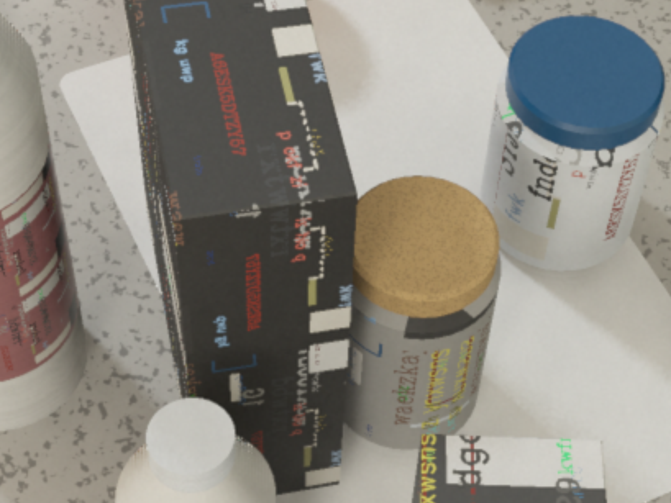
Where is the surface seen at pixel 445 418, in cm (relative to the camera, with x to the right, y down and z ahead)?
(4.7, 7.2, 70.6)

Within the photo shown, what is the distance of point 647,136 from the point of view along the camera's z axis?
72.2 cm

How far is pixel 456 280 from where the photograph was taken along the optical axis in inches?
24.97

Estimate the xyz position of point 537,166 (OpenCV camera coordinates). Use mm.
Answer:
(89, -38, 724)

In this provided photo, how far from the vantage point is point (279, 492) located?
2.328ft

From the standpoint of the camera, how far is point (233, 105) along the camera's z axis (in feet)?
1.86

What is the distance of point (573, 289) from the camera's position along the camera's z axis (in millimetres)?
780

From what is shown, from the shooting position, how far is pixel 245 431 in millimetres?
661

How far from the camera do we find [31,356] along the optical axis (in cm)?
69.2

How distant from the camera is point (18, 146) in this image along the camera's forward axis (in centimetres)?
59.7

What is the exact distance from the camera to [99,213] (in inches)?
31.44

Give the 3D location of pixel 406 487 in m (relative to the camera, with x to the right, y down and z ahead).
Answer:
(0.031, 0.103, 0.716)
